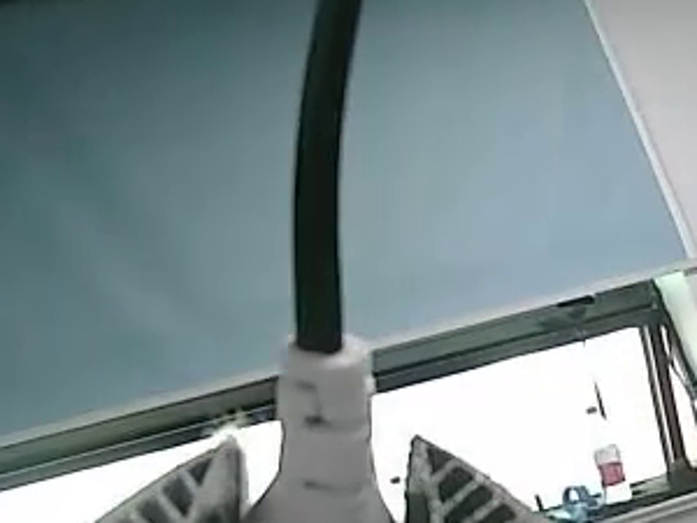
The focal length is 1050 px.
Along the viewing direction, how far away is pixel (500, 194)?
A) 396 centimeters
B) 195 centimeters
B)
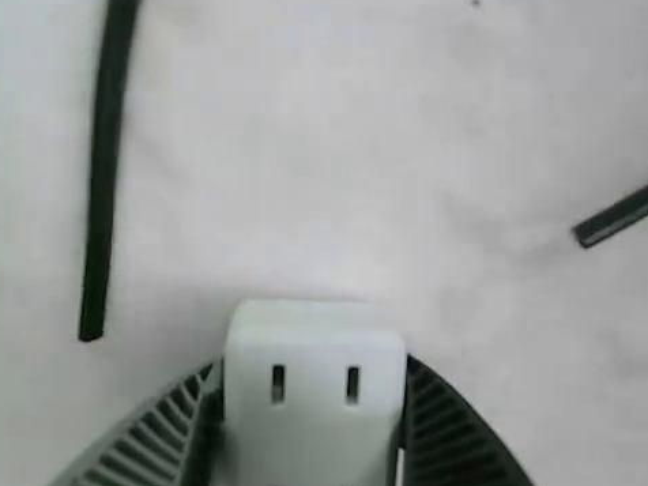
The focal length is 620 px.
Along the viewing direction, how far away is the white outlet block near (311, 414)?
A) 10 centimeters
B) 7 centimeters
C) 4 centimeters
D) 3 centimeters
A)
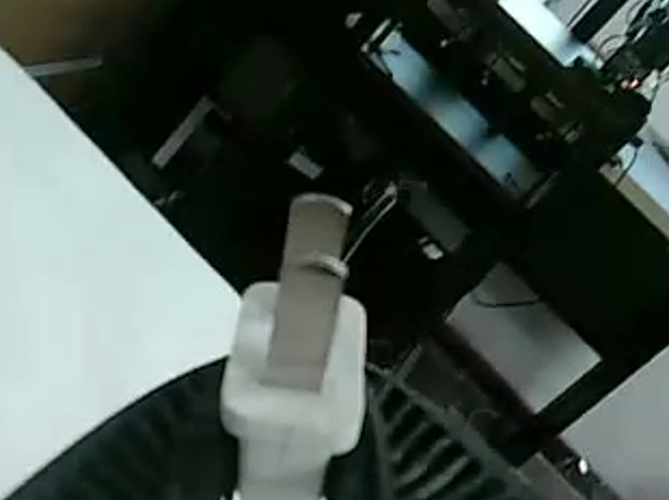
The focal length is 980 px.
Along the viewing direction, how far away is the white two-prong plug near (290, 339)?
A) 4 centimeters
B) 12 centimeters
C) 7 centimeters
B)
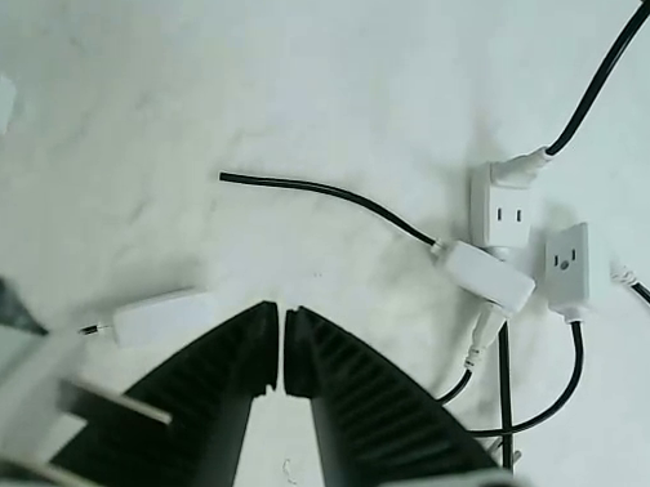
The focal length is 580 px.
Along the viewing direction, how far away is pixel (253, 478)?
A) 31 centimeters
B) 102 centimeters
C) 69 centimeters
D) 46 centimeters
A)
